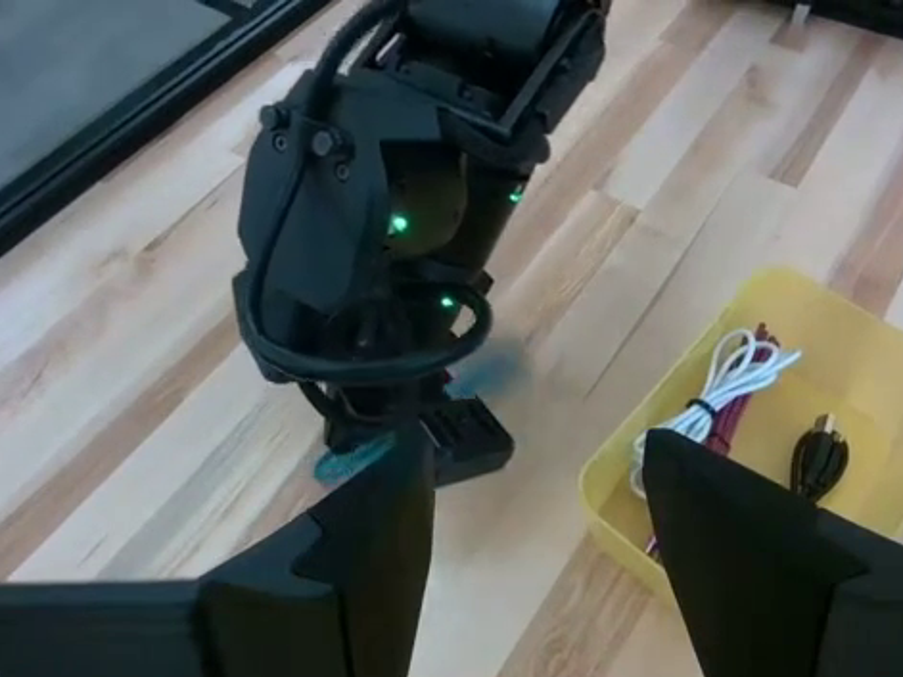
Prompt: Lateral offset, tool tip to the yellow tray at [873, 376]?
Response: Roughly 21.5 cm to the right.

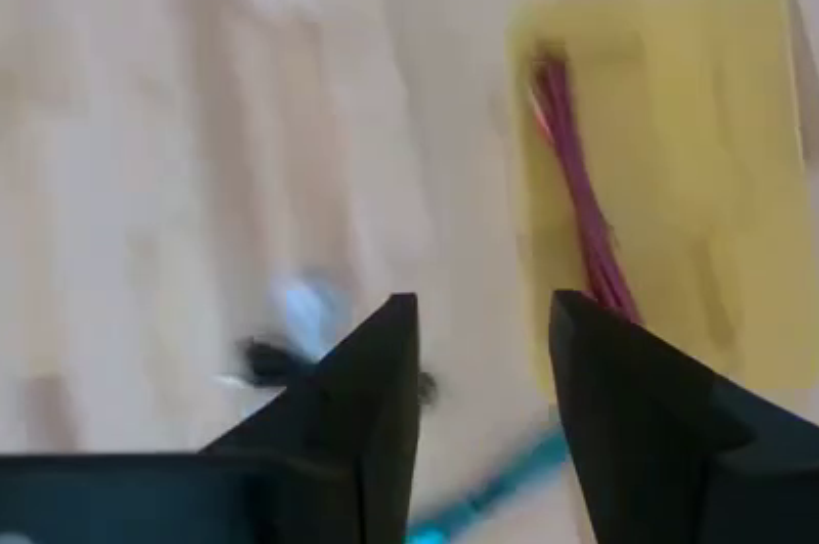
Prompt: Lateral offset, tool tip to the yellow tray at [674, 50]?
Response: Roughly 12.5 cm to the right.

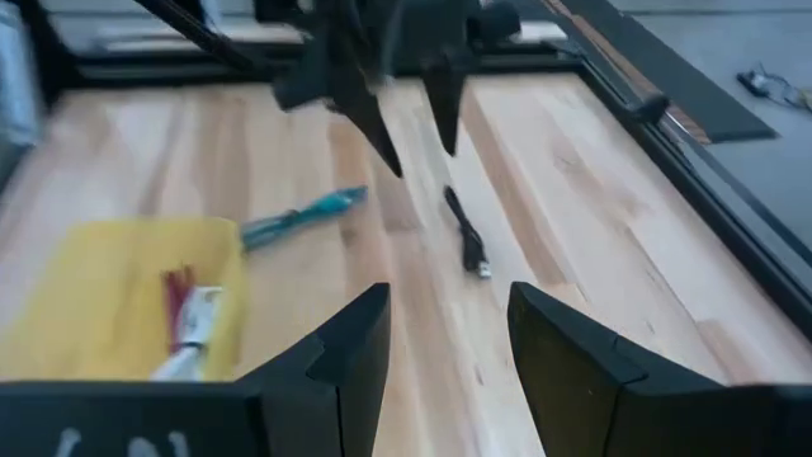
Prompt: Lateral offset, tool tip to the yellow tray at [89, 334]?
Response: Roughly 25.8 cm to the left.

